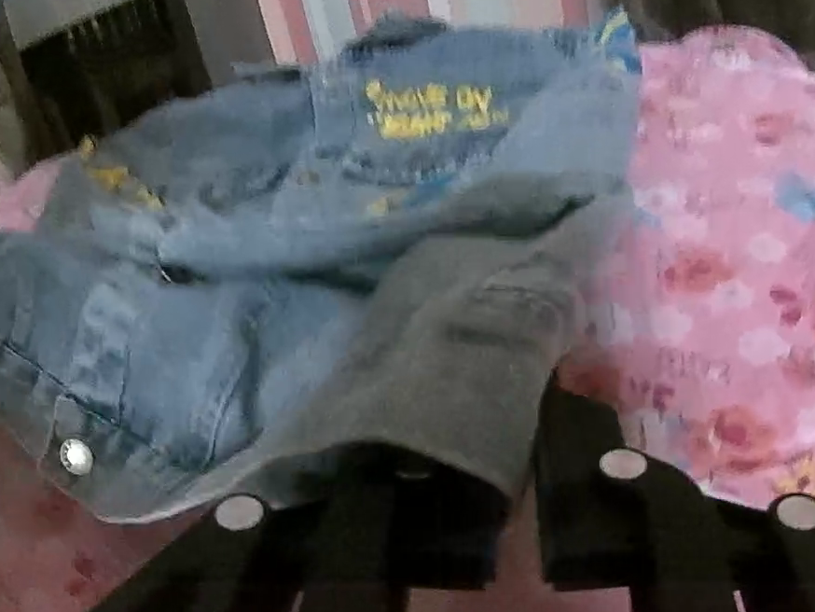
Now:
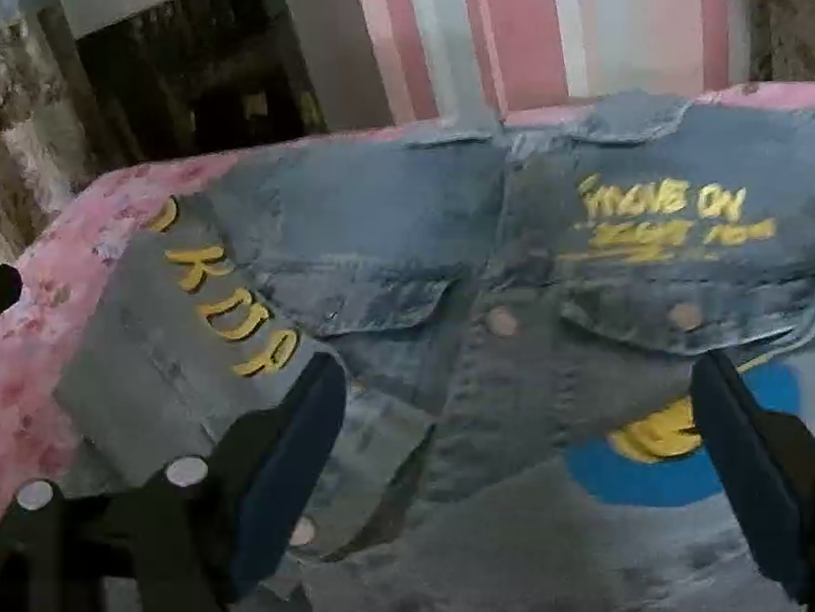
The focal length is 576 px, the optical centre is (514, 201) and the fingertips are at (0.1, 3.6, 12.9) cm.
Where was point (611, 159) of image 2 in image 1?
[386, 68]
